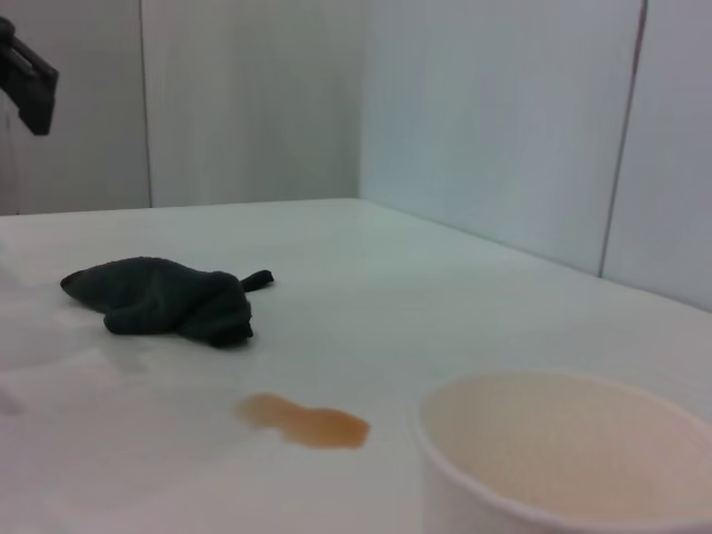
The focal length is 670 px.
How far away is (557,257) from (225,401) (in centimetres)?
38.2

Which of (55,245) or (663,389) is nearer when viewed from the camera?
(663,389)

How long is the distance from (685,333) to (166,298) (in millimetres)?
344

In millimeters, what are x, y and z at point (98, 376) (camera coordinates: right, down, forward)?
(-140, 57, 360)

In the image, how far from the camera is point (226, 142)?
4.479 ft

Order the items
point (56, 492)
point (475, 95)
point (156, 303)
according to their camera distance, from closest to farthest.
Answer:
point (56, 492) → point (156, 303) → point (475, 95)

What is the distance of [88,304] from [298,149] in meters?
0.76

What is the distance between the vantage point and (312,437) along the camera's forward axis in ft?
1.01

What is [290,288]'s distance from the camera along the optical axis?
0.52 metres

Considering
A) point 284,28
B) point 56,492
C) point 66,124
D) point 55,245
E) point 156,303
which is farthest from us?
point 66,124

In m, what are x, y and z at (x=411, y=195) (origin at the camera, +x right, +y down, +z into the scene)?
(0.055, -0.086, 0.783)

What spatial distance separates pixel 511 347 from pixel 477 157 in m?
0.31

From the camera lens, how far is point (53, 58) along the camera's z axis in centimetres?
156.1

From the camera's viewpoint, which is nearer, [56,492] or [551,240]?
[56,492]

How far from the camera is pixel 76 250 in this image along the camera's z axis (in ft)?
1.90

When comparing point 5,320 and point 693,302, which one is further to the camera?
point 693,302

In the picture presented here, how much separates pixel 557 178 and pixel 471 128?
0.403ft

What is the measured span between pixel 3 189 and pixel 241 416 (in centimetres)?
152.4

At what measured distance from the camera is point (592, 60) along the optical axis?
56.8 centimetres

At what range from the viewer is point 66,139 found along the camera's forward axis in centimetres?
161.9

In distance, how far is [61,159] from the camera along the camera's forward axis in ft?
5.34

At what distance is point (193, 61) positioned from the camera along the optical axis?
4.722 ft

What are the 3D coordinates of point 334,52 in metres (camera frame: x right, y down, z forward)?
(-0.045, -0.332, 1.040)
